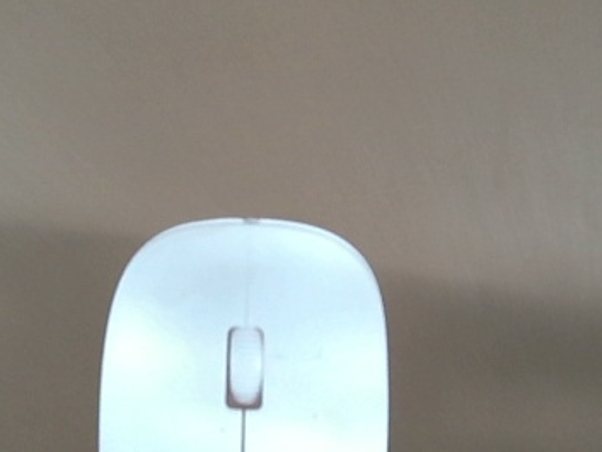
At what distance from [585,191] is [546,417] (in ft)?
0.27

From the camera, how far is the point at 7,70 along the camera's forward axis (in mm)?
225

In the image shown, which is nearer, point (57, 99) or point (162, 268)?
point (162, 268)

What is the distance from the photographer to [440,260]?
0.768 feet

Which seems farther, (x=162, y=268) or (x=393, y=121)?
(x=393, y=121)

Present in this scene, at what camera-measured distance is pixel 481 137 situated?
0.23 metres

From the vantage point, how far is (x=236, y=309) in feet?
0.43

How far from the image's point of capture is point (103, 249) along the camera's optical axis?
0.23 meters

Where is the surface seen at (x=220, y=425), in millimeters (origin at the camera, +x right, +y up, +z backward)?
(-16, -40, -129)

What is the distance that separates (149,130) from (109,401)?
0.12 meters

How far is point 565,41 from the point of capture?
237 millimetres

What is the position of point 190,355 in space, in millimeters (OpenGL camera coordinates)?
(-22, -26, -130)

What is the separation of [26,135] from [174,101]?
51 mm

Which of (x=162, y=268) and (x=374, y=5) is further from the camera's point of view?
(x=374, y=5)

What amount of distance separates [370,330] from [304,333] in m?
0.01

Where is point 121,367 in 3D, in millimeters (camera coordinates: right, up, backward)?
(-36, -28, -129)

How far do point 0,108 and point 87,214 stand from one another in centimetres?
4.5

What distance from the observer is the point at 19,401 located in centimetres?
22.4

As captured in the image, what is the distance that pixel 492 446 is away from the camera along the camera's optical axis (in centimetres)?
23.5

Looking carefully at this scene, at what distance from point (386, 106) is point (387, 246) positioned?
0.157 ft

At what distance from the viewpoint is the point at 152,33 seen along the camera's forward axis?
0.23 metres
